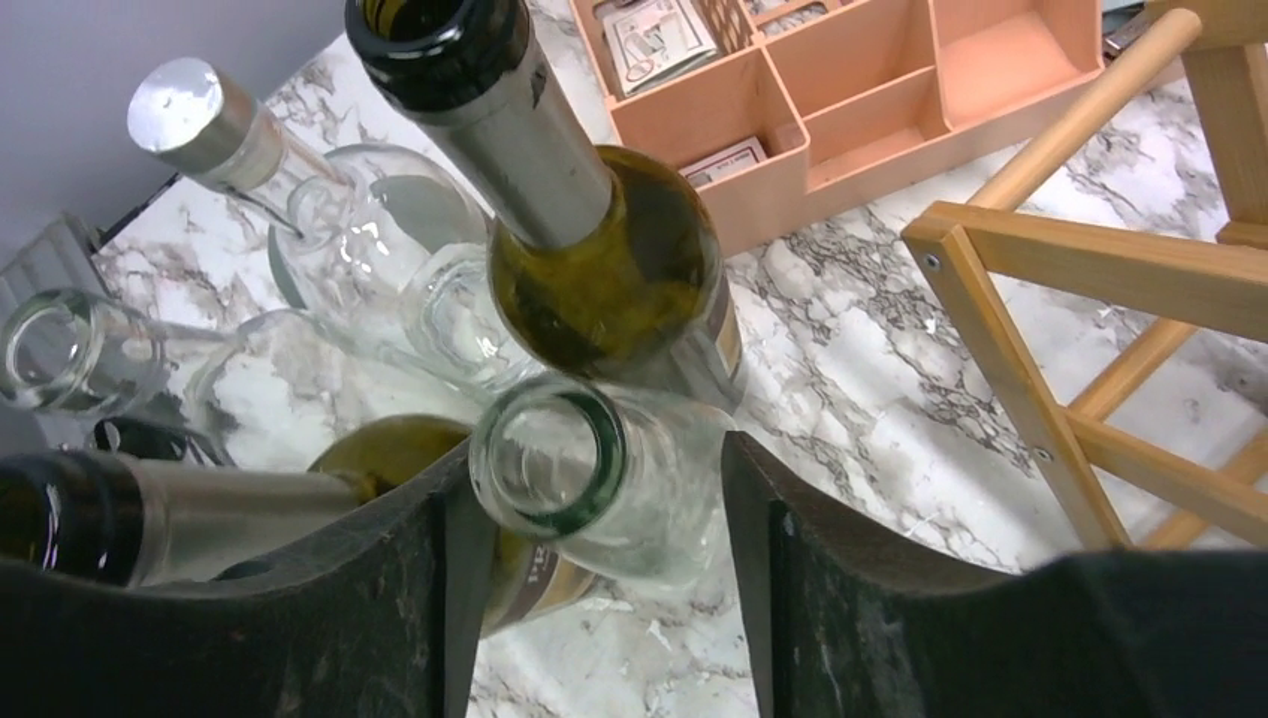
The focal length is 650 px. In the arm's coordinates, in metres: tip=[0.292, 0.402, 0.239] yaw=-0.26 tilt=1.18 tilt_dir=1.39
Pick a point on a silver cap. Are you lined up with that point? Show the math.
Silver cap: at (196, 115)
Going straight down, the gripper lands at: (614, 445)
Error right in the image ~ -0.122 m
Error up in the image ~ 0.099 m
Image right, in the arm's axes = (cos(yaw), sin(yaw)) = (cos(-0.26), sin(-0.26)) = (0.966, -0.257)
Image up, in the arm's axes = (-sin(yaw), cos(yaw)) = (0.257, 0.966)
Move = error right * image right + error up * image up = -0.122 * (0.966, -0.257) + 0.099 * (0.257, 0.966) = (-0.092, 0.127) m
Target = tip + move = (0.292, 0.402) + (-0.092, 0.127) = (0.200, 0.529) m
Length of the move = sqrt((-0.092)**2 + 0.127**2) = 0.157 m
Lined up (within 0.02 m)? 0.157 >= 0.02, so no
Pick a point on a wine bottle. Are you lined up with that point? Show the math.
Wine bottle: at (117, 519)
Going straight down, the gripper lands at: (614, 445)
Error right in the image ~ -0.065 m
Error up in the image ~ -0.019 m
Image right, in the arm's axes = (cos(yaw), sin(yaw)) = (cos(-0.26), sin(-0.26)) = (0.966, -0.257)
Image up, in the arm's axes = (-sin(yaw), cos(yaw)) = (0.257, 0.966)
Move = error right * image right + error up * image up = -0.065 * (0.966, -0.257) + (-0.019) * (0.257, 0.966) = (-0.068, -0.002) m
Target = tip + move = (0.292, 0.402) + (-0.068, -0.002) = (0.224, 0.400) m
Length of the move = sqrt((-0.068)**2 + (-0.002)**2) = 0.068 m
Lined up (within 0.02 m)? 0.068 >= 0.02, so no
